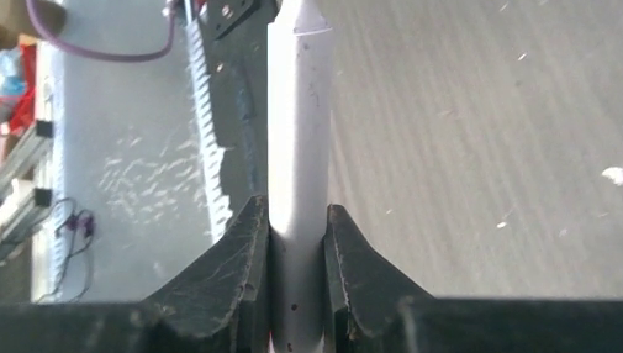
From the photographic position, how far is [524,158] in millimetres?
289

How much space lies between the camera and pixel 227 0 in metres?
0.504

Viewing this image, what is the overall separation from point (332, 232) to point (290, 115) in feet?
0.104

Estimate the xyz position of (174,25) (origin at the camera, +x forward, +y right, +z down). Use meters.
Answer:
(0.588, -0.153, -0.169)

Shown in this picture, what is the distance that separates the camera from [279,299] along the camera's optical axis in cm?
11.2

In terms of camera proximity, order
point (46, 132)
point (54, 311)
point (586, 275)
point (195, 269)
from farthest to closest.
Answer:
point (46, 132) > point (586, 275) > point (195, 269) > point (54, 311)

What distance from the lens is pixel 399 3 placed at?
36.5cm

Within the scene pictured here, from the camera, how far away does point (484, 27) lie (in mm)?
317

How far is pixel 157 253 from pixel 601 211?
41.8 cm

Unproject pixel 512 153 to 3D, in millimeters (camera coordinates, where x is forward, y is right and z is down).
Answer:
(295, 111, -13)

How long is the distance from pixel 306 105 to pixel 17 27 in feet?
2.906

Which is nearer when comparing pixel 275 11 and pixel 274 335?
pixel 274 335

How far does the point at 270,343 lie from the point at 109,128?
0.622m

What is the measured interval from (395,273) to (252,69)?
0.403m

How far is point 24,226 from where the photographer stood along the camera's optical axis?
0.821 metres

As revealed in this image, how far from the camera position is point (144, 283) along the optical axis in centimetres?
55.7

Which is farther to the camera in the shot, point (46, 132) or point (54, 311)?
point (46, 132)

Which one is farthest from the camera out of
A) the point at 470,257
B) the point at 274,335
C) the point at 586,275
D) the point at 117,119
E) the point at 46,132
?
the point at 46,132

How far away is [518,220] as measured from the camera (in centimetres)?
28.8

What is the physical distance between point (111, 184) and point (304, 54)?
23.87 inches

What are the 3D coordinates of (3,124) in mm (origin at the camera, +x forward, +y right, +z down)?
(3008, -1759, -301)

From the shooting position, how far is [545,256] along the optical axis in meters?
0.276

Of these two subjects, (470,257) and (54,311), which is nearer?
(54,311)
